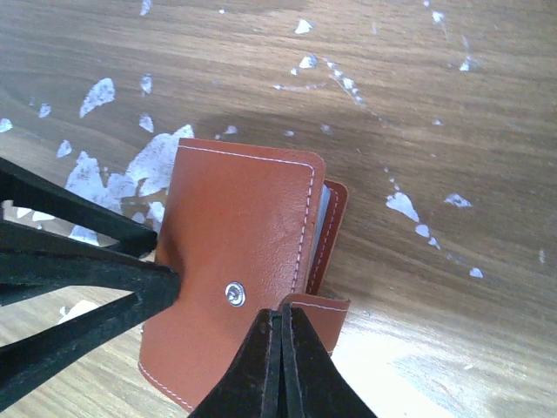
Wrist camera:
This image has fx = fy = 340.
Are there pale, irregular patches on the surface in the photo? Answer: Yes, there are pale, irregular patches on the surface.
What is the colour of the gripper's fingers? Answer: Black
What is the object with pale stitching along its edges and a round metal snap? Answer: It appears to be a small wallet or card holder.
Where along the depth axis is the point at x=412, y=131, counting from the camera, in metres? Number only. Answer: 0.128
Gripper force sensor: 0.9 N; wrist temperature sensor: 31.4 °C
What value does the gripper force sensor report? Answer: The gripper force sensor reports 0.9 N.
